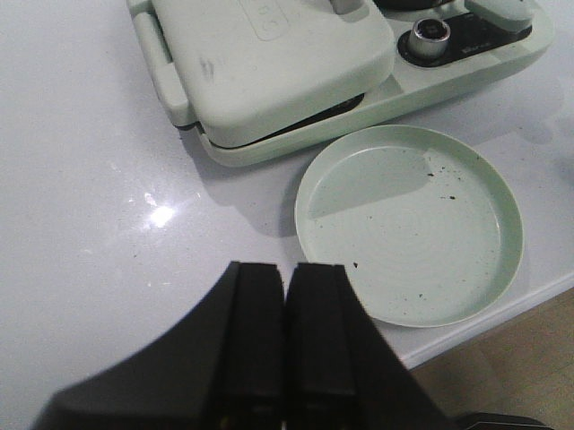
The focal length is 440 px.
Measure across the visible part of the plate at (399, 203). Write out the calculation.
Physical size ≈ 18.5 cm
Opposite edges: (326, 147), (497, 299)
Size in the image = √((497 − 326)² + (299 − 147)²) = 229 px
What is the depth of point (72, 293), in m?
0.362
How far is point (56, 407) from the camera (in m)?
0.061
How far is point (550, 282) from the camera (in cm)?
36.5
